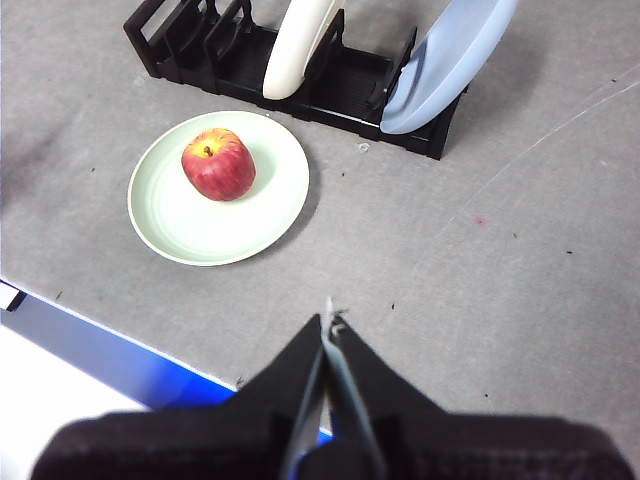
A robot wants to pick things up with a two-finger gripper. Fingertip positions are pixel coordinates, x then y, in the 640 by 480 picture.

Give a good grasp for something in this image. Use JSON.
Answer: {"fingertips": [[180, 185], [258, 150]]}

